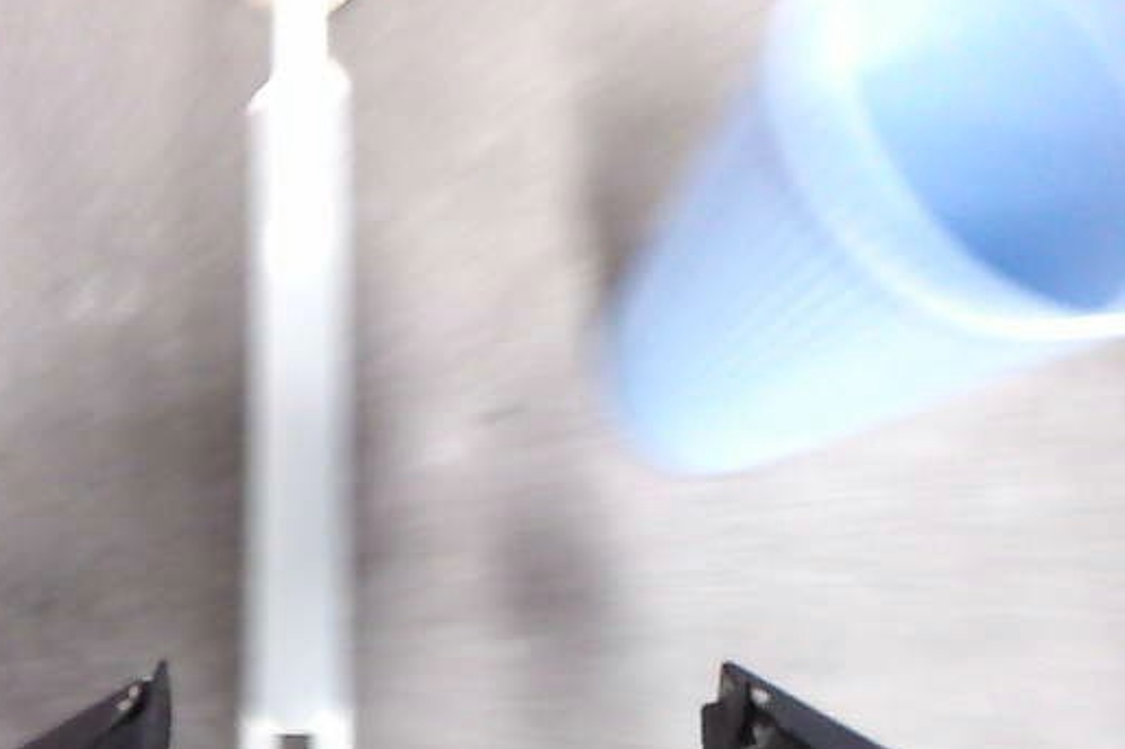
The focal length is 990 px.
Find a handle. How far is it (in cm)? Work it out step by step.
Location: (295, 413)
Opposite edges: (247, 389), (352, 389)
Size in the image = 352 - 247 = 105 px
True size ≈ 2.5 cm
Depth = focal length * true size / size in the image = 990 * 2.5 / 105 = 23.6 cm
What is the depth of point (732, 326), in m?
0.20
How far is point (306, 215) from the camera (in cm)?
22.5
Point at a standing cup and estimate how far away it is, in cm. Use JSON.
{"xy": [866, 239], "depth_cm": 15.4}
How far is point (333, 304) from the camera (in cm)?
22.8
